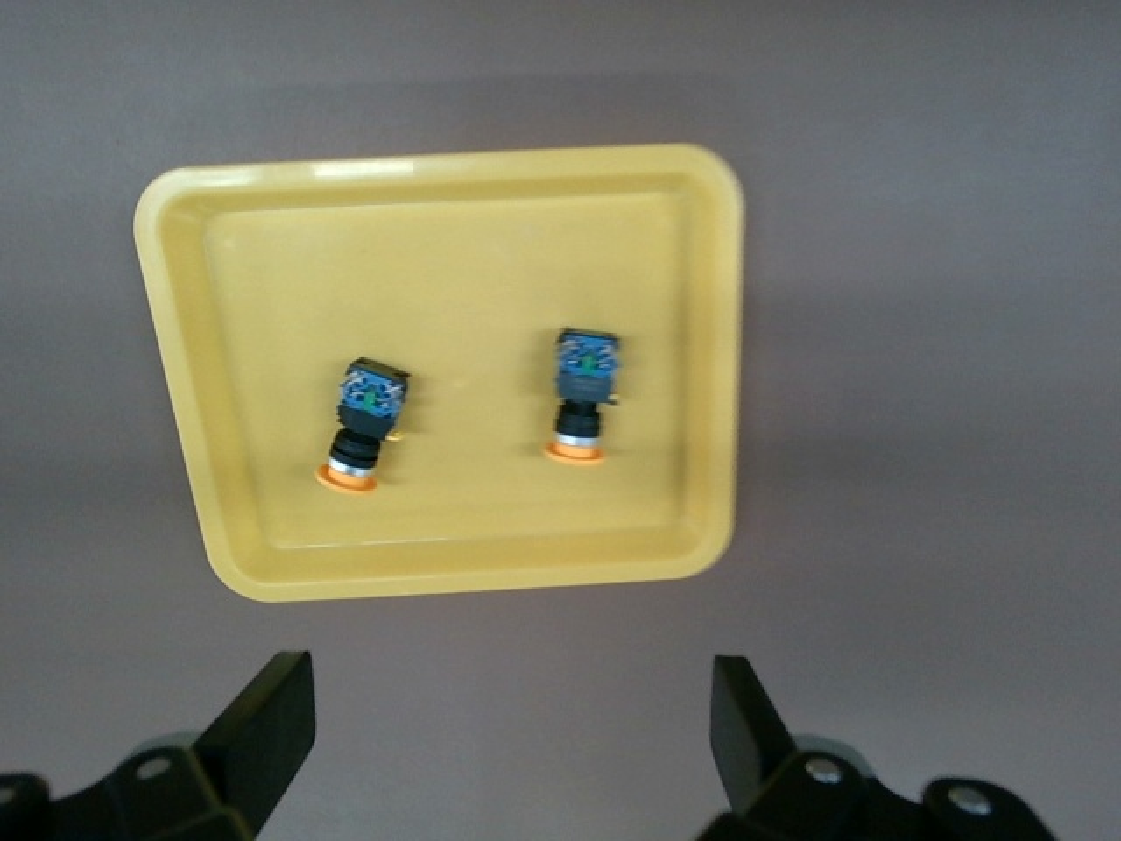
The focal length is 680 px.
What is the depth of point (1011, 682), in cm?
51.2
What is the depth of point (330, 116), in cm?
38.0
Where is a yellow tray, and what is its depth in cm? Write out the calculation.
Position in the image: (442, 267)
Edge pixels: (171, 387), (737, 359)
Apparent size = √((737 − 171)² + (387 − 359)²) = 567 px
Physical size ≈ 33.5 cm
Depth = focal length × physical size ÷ apparent size = 680 × 33.5 ÷ 567 = 40.2 cm
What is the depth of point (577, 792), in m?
0.527
